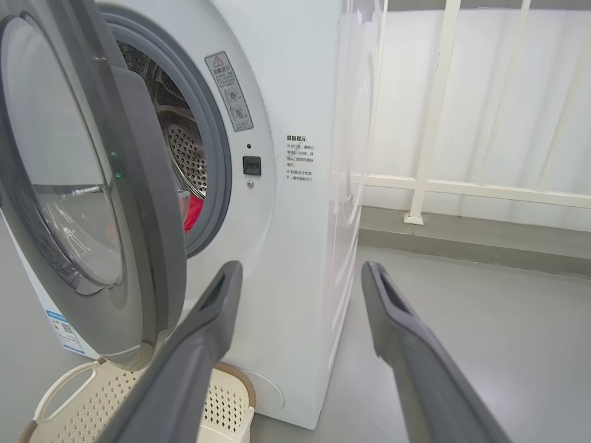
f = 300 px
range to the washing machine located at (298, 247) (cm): 35.3
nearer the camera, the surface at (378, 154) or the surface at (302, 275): surface at (302, 275)
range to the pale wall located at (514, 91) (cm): 91.8
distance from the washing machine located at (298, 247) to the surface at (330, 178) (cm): 9.1
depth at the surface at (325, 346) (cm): 44.7
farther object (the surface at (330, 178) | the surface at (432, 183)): surface at (432, 183)
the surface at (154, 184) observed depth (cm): 19.2
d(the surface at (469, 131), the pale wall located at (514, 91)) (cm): 16.6
